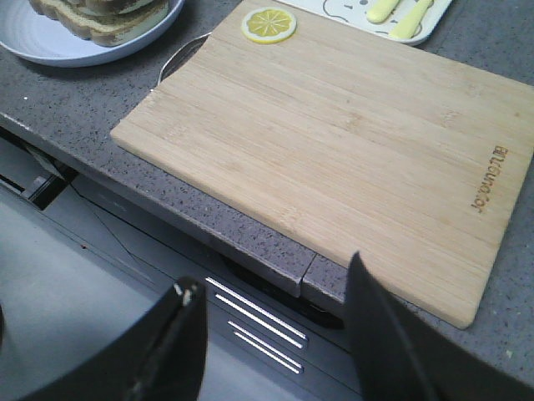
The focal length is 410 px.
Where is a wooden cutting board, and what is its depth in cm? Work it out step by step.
Location: (356, 141)
Edges: (199, 51), (510, 215)
Span in pixels = √((510 - 199)² + (215 - 51)²) = 352 px
True span ≈ 32.0 cm
Distance from the camera = focal length · true span / span in pixels = 410 · 32.0 / 352 = 37.3 cm
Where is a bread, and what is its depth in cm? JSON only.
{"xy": [104, 29], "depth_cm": 44.1}
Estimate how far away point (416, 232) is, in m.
0.308
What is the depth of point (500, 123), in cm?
35.7
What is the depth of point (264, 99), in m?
0.387
